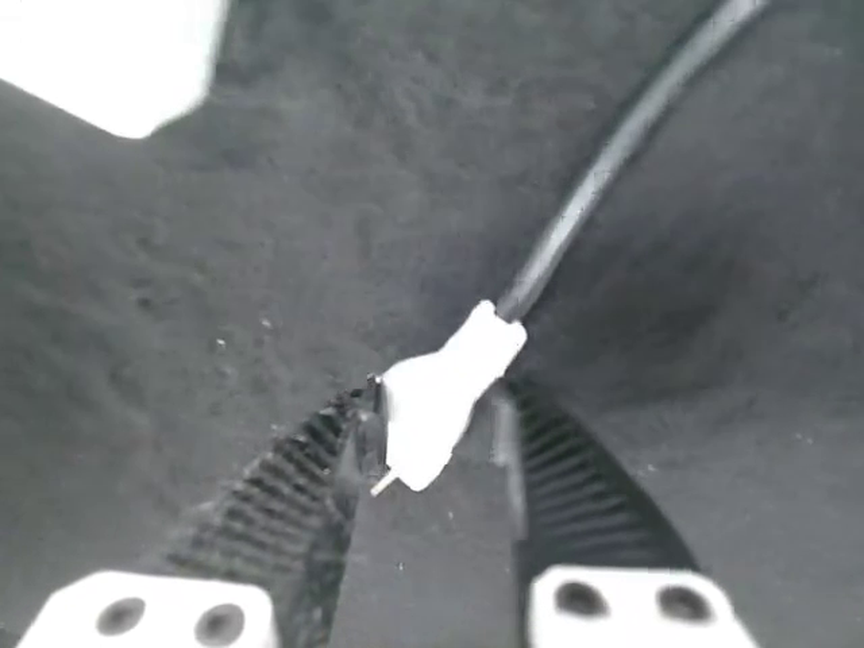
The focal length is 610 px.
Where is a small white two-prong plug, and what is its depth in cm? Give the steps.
Pixel: (446, 377)
Edges: (385, 461), (488, 301)
Size in the image = √((488 − 385)² + (461 − 301)²) = 190 px
Actual size ≈ 3.9 cm
Distance from the camera = focal length × actual size ÷ size in the image = 610 × 3.9 ÷ 190 = 12.5 cm
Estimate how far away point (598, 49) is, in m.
0.088
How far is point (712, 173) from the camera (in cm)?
9.7
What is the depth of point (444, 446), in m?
0.121
